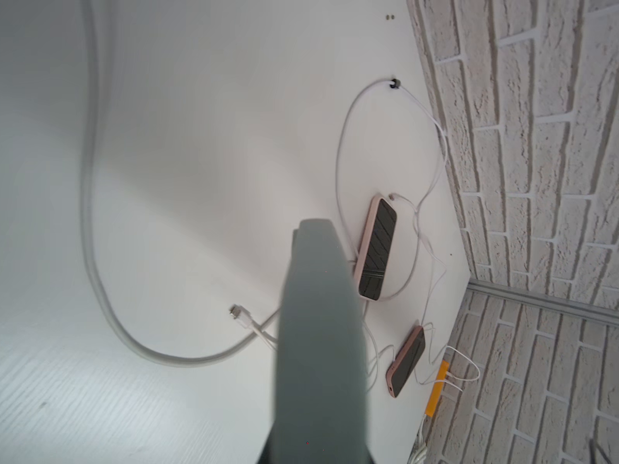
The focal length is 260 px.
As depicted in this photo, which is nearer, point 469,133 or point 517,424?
point 469,133

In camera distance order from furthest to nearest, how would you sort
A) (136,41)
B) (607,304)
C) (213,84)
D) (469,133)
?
(607,304), (469,133), (213,84), (136,41)

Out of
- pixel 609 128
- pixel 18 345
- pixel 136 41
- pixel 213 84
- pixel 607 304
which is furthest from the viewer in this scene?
pixel 607 304

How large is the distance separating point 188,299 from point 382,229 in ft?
0.97

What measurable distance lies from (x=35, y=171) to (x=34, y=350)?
0.11 meters

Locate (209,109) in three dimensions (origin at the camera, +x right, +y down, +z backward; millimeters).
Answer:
(-85, -98, -230)

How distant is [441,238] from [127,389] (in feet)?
2.09

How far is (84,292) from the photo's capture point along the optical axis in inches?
7.32

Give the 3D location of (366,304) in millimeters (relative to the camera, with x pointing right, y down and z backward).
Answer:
(97, 116, -433)

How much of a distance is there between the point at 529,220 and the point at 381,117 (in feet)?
1.47

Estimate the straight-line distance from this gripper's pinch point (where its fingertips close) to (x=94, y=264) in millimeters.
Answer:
183

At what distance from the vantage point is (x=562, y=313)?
698 millimetres

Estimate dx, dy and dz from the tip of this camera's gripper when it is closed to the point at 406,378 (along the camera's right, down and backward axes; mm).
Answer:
(210, 246, -460)

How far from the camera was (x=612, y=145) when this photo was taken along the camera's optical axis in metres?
0.40

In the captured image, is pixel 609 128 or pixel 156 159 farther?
pixel 609 128

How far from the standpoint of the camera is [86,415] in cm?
19.3

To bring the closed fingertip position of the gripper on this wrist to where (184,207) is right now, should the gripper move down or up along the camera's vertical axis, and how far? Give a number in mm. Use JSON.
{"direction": "up", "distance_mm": 72}

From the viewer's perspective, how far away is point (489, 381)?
70.7cm

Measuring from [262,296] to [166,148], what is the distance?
162 millimetres

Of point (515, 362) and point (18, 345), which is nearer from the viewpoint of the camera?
point (18, 345)

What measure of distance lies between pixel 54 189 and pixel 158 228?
6.3cm

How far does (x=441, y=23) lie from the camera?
0.40 meters

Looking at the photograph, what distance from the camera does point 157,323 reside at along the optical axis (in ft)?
0.72

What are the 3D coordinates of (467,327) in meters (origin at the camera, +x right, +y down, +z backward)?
(0.504, 0.284, -0.805)

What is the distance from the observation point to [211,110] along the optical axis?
230mm

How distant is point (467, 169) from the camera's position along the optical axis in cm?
56.5

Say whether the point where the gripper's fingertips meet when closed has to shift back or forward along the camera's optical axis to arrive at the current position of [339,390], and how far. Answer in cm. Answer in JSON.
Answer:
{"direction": "back", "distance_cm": 3.3}
